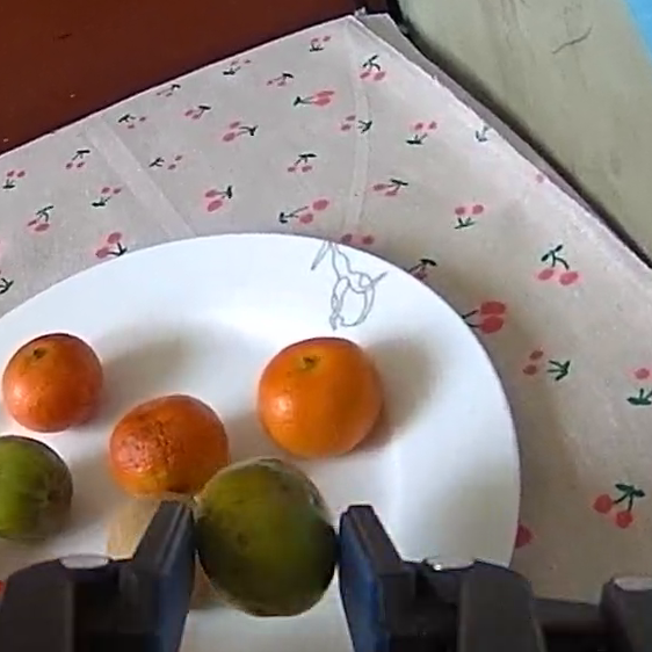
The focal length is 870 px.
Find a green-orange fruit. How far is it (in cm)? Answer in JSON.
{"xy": [265, 537], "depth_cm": 13.6}
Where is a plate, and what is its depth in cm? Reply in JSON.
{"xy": [425, 339], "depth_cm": 23.1}
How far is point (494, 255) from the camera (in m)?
0.263
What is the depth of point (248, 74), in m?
0.389
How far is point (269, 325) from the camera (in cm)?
26.3
